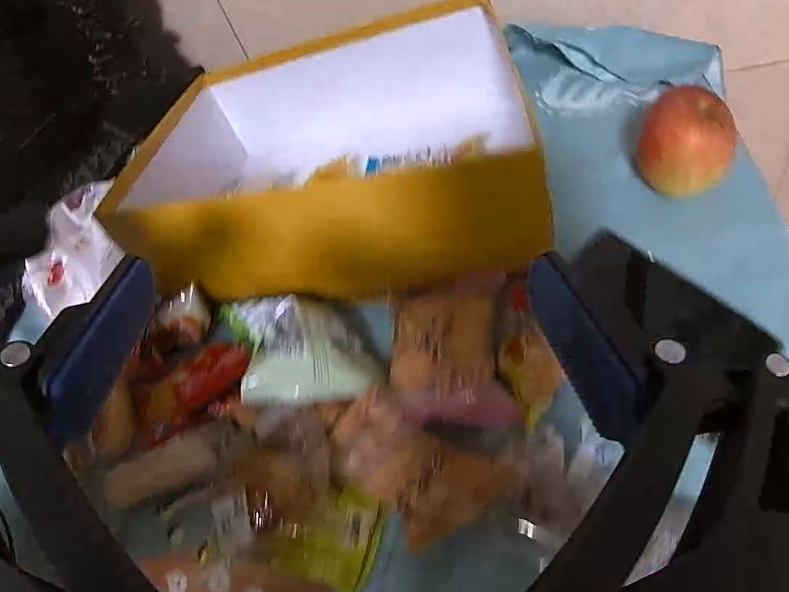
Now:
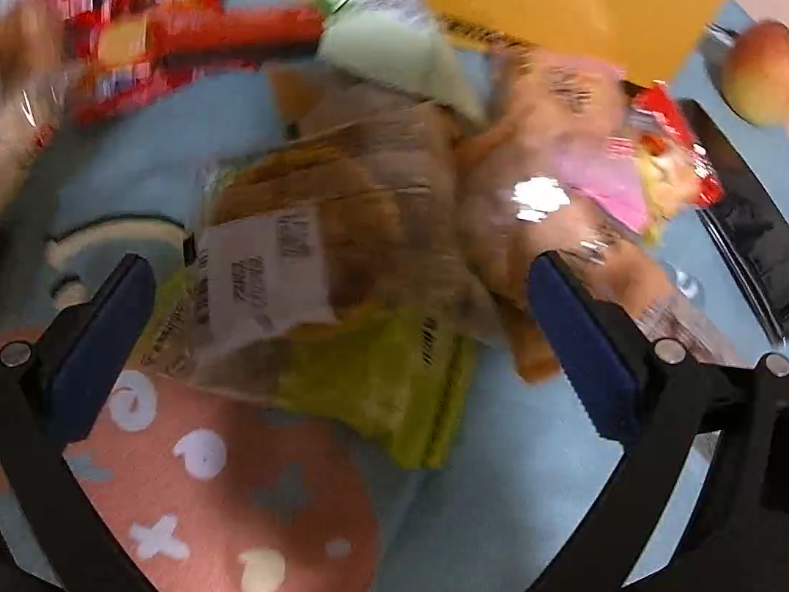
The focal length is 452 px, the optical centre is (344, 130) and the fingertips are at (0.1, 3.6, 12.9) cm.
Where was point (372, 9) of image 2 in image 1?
[272, 349]
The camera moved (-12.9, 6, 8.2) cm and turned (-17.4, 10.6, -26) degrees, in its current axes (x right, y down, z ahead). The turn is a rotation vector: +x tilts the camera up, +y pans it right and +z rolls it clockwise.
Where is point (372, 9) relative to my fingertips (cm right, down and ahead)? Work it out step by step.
In image 1: (272, 349)
Lens distortion: too large to triangulate
Estimated depth ~ 15.8 cm
Right of the camera = (x - centre x) * depth / focal length = (372 - 344) * 15.8 / 452 = 1.0 cm
Down from the camera = (y - centre y) * depth / focal length = (9 - 130) * 15.8 / 452 = -4.2 cm
From the fingertips = (right, down, depth) - fingertips = (1.0, -4.2, 15.8) - (0.1, 3.6, 12.9) = (0.9, -7.8, 2.9) cm
Between the fingers? no
